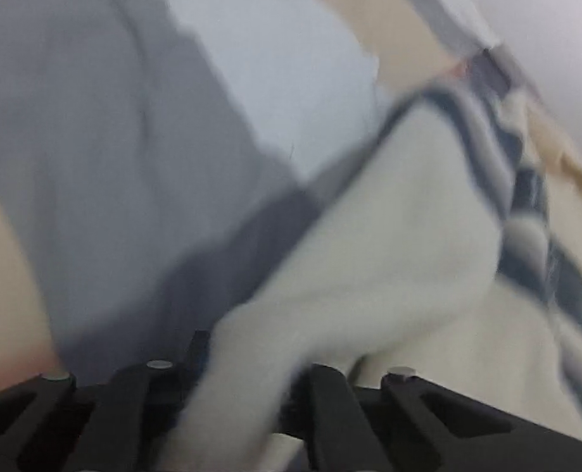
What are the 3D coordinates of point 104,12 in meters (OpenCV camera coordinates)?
(-0.110, -0.137, 0.252)

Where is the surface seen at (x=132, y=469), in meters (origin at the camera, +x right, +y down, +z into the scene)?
(-0.023, 0.035, 0.062)

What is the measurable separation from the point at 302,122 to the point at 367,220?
97 mm

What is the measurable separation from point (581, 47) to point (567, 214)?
0.782m

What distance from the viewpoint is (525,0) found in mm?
1041

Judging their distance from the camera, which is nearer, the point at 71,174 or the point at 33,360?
the point at 33,360

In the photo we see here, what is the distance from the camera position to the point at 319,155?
0.301 meters

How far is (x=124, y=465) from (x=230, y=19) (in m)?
0.320

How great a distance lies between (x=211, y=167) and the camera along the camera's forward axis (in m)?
0.250

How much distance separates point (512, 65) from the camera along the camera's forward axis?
73.2 cm

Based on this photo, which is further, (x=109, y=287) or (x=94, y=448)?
(x=109, y=287)

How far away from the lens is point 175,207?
225mm

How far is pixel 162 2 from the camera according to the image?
28.7 centimetres

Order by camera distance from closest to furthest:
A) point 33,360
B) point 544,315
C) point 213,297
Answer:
point 33,360
point 213,297
point 544,315

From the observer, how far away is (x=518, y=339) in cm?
32.7

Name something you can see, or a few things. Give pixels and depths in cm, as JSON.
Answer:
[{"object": "patchwork duvet", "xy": [78, 164], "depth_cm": 20.2}]

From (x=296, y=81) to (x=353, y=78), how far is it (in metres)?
0.066

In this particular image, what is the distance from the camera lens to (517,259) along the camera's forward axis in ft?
1.158
